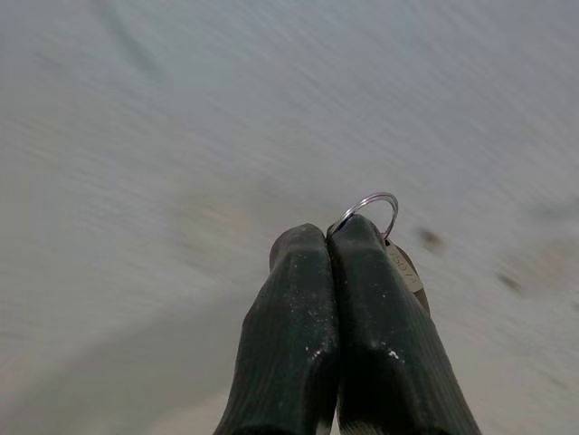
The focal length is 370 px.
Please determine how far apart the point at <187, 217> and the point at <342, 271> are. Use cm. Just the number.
9.7
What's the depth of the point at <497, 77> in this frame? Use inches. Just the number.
5.2
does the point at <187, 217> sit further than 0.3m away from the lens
no
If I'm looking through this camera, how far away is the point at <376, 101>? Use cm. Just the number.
13.5
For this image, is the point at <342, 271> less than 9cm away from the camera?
yes
